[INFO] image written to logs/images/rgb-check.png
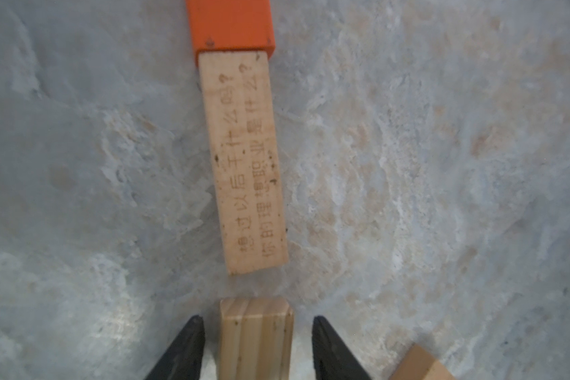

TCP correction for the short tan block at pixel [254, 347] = Left: 0.2 centimetres; down: 0.3 centimetres.
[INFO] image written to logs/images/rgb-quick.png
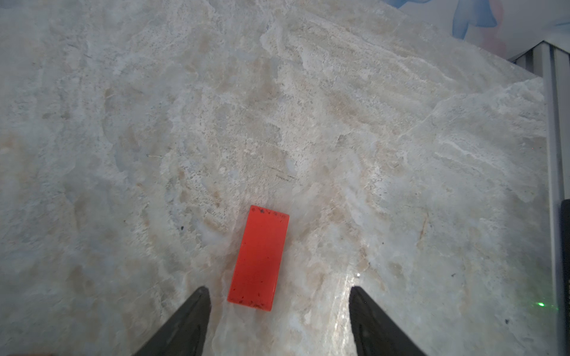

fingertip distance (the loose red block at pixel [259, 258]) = 4.4 centimetres.
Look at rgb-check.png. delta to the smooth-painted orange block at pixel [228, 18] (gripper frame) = Left: 1.0 centimetres; up: 10.4 centimetres; forward: 3.2 centimetres.
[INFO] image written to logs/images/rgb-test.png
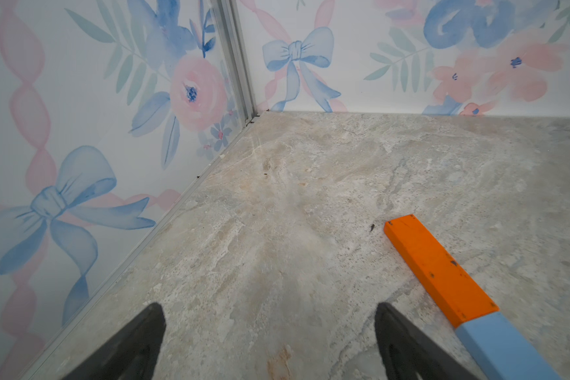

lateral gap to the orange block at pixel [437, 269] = Right: 13.4 centimetres.
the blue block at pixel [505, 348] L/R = Right.
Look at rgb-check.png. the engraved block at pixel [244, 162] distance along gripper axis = 1.7 centimetres.
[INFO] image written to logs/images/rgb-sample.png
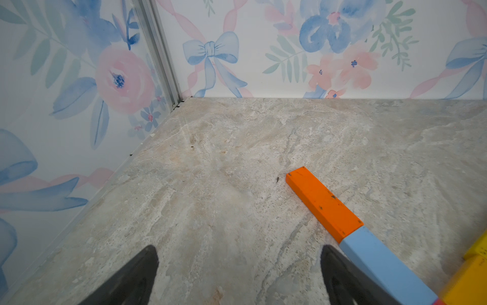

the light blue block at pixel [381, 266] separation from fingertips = 13.2 centimetres.
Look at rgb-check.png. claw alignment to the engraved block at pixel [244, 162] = Left: 0.5 centimetres; up: 6.1 centimetres.
